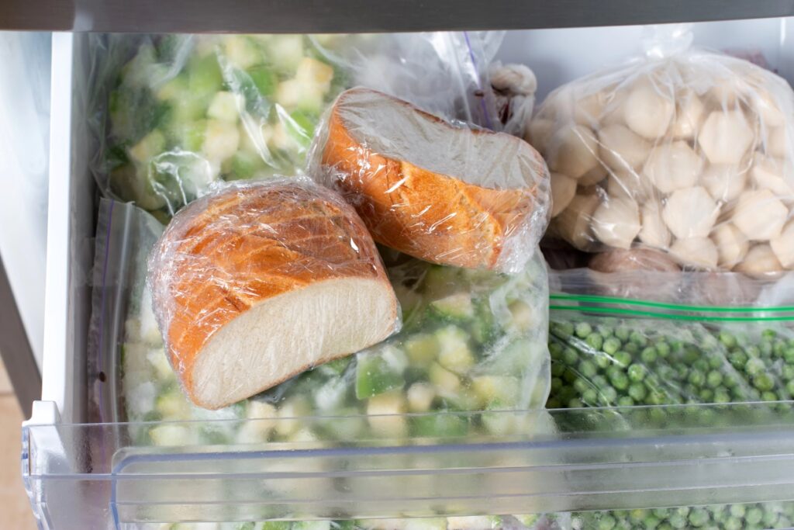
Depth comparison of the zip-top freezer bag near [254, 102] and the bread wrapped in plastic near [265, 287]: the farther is the zip-top freezer bag.
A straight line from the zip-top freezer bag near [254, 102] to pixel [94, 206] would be 111 mm long.
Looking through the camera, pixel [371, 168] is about 582 mm away.
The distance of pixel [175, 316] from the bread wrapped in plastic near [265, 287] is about 49 mm.
